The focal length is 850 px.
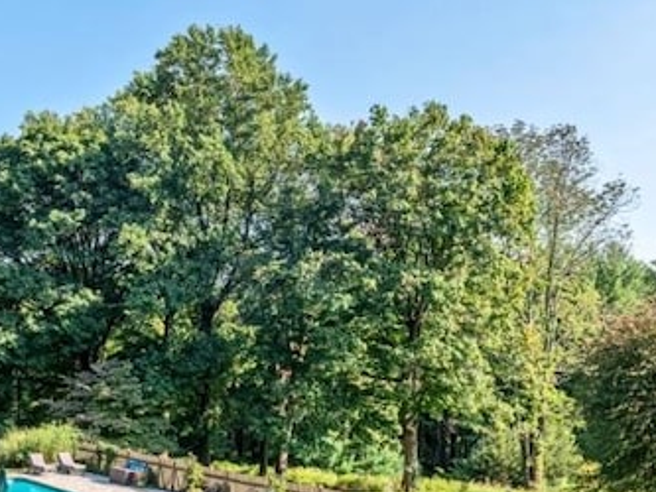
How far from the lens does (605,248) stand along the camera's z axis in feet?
131

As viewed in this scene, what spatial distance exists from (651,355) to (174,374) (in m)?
17.8

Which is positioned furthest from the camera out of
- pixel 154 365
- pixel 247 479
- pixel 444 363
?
pixel 154 365

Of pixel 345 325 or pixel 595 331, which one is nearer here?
pixel 345 325

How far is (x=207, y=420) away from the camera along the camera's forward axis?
3220 cm

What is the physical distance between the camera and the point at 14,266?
1291 inches

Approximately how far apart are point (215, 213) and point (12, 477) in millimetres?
12628

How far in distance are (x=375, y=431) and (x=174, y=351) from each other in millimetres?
8151

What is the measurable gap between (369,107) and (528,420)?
13.4m

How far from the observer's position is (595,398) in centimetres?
2016

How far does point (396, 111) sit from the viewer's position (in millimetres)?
28869

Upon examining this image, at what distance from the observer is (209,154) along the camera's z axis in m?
31.9

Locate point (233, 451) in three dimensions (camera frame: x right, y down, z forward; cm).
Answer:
(-401, 870, 3553)

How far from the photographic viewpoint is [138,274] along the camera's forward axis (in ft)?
107

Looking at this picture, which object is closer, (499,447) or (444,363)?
(444,363)

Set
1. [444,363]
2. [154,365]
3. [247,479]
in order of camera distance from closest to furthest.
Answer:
[247,479], [444,363], [154,365]

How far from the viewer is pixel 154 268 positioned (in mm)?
31667

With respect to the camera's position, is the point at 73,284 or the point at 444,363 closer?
the point at 444,363

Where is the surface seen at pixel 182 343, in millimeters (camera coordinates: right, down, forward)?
(-5508, 3681, 31630)

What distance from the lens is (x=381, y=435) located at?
29.2 m

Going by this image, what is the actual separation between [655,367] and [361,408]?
1101 cm

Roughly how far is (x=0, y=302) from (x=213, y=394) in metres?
9.33

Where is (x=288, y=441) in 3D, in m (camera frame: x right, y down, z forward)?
(-1.36, 6.66, 28.74)
